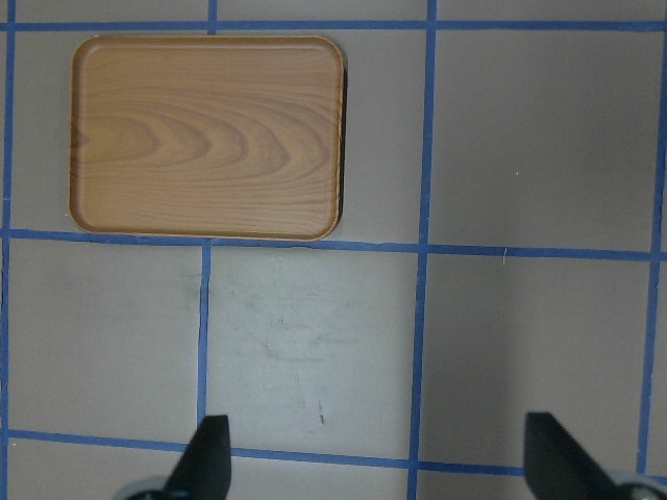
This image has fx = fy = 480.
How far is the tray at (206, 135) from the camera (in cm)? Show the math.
Physical size ≈ 30.9 cm
Opposite edges: (71, 132), (341, 139)
Size in pixels = √((341 - 71)² + (139 - 132)²) = 270 px
Depth = focal length · physical size / size in pixels = 480 · 30.9 / 270 = 54.9 cm
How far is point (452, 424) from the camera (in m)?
0.527
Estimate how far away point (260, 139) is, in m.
0.533
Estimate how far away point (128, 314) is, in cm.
55.4
